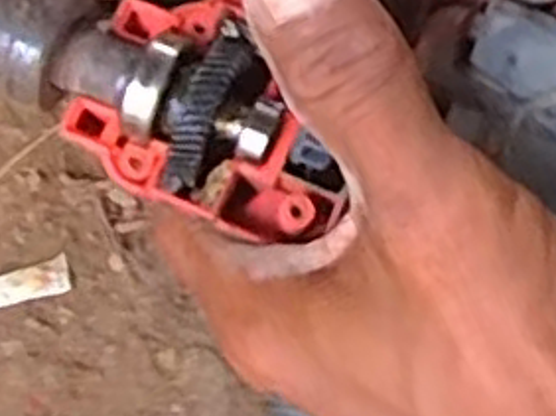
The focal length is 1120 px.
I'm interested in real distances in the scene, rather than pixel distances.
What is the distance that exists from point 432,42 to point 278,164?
0.145 feet

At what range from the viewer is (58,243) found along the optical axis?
1.191 feet

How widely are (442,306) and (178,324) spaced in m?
0.18

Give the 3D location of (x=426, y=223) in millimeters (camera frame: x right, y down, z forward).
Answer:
(25, 3, 195)

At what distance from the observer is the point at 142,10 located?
0.867ft

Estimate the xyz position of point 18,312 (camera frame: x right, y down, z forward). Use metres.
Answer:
(-0.083, 0.033, 0.357)

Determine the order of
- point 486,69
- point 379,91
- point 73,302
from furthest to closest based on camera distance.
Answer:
point 73,302 > point 486,69 > point 379,91

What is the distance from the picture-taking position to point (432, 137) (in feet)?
0.65

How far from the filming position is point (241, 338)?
0.24 meters

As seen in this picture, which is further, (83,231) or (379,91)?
(83,231)

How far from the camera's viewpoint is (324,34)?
0.20 metres

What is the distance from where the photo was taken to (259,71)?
10.16 inches

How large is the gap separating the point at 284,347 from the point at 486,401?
4.7cm

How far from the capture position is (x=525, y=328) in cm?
19.5

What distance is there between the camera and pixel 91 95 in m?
0.26

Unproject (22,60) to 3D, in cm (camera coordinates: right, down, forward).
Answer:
(-5.8, -3.3, 24.9)

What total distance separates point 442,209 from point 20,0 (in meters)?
0.11

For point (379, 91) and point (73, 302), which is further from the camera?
point (73, 302)

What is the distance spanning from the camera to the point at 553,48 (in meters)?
0.24

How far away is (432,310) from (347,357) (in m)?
0.03

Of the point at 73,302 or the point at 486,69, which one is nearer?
the point at 486,69

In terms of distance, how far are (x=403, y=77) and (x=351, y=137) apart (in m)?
0.01

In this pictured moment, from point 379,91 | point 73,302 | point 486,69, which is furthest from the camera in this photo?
point 73,302
